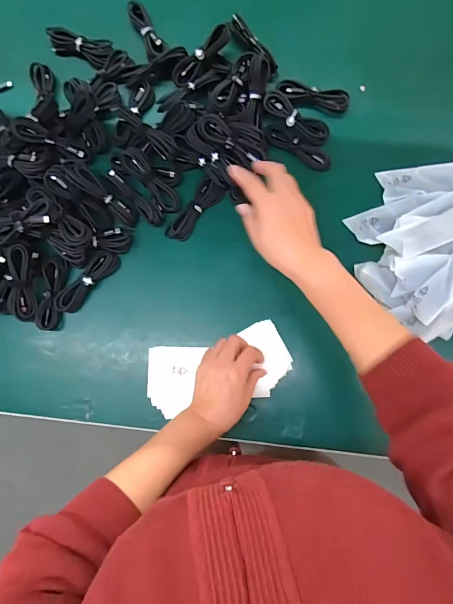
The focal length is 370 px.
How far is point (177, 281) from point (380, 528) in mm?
424

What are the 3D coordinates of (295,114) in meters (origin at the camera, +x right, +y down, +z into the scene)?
(0.104, -0.282, 0.555)

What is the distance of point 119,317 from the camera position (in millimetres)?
560

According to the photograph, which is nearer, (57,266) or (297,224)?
(297,224)

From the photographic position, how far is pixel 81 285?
553 millimetres

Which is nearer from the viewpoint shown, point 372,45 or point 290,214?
point 290,214

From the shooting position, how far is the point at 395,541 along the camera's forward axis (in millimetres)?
204

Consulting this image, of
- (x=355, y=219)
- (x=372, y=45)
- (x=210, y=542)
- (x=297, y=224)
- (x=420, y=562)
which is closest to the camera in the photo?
(x=420, y=562)

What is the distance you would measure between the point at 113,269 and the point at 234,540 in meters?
0.44

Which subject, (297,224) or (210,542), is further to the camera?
(297,224)

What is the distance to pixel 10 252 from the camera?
0.52 metres

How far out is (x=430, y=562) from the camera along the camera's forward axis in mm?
190

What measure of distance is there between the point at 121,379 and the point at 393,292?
0.41 metres

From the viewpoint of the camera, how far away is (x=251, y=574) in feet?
0.67

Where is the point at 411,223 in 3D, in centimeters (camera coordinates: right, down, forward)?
(25.1, -10.7, 50.0)

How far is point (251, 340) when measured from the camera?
52.4cm

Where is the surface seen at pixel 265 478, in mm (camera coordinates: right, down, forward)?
(29, 130, 270)

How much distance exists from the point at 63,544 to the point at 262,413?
0.29 m

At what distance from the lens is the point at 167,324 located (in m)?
0.56

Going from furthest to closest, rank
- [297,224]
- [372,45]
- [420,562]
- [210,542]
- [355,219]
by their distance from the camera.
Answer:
1. [372,45]
2. [355,219]
3. [297,224]
4. [210,542]
5. [420,562]

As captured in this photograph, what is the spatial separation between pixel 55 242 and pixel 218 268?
237 millimetres

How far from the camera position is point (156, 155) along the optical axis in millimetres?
559

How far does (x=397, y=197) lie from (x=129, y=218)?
15.78 inches
